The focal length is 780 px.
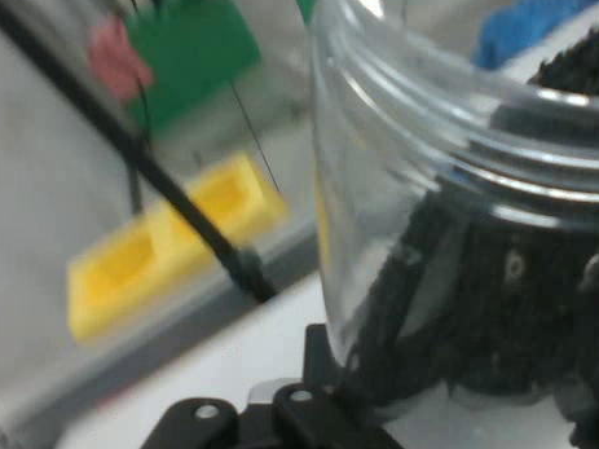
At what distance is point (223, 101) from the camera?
9.538ft

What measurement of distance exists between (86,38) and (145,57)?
209 millimetres

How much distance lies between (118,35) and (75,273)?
1.671 m

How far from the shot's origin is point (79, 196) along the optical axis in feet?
5.411

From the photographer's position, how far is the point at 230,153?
8.606ft

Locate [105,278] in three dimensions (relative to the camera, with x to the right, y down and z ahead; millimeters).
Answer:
(-260, 73, 1065)

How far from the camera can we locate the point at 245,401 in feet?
2.391

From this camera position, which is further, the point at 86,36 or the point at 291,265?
the point at 86,36

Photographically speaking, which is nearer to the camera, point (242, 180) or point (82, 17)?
point (242, 180)

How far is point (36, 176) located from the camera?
153.5cm

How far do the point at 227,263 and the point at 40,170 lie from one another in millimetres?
887

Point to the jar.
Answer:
(519,225)

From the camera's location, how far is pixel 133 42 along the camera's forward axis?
2.626 m

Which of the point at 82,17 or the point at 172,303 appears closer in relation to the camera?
the point at 172,303

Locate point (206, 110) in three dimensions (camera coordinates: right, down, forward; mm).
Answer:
(-346, -425, 2921)

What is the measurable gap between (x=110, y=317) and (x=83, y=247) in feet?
1.922

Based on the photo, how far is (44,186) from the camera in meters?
1.533

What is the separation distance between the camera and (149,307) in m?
0.963
